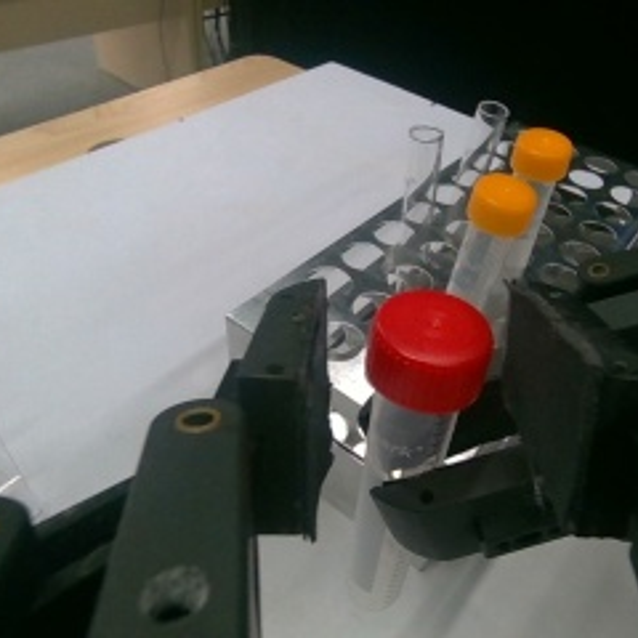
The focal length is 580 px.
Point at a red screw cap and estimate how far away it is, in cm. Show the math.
Position in the image: (431, 333)
Edges: (372, 337), (488, 366)
Apparent size = √((488 − 372)² + (366 − 337)²) = 120 px
Real size ≈ 2.1 cm
Distance = focal length × real size ÷ apparent size = 580 × 2.1 ÷ 120 = 10.2 cm
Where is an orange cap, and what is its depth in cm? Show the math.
Position in the image: (501, 200)
Edges: (471, 194), (531, 214)
Apparent size = √((531 − 471)² + (214 − 194)²) = 63 px
Real size ≈ 2.0 cm
Distance = focal length × real size ÷ apparent size = 580 × 2.0 ÷ 63 = 18.4 cm
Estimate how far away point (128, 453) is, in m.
0.249
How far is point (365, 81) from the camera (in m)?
0.564
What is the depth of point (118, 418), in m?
0.260
